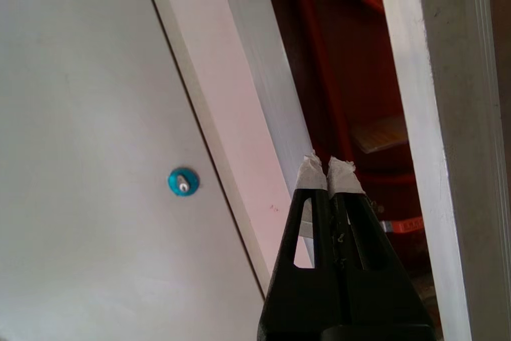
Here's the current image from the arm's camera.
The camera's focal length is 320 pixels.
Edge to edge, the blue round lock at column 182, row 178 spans 51 mm.
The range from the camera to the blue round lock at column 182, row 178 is 539 mm.
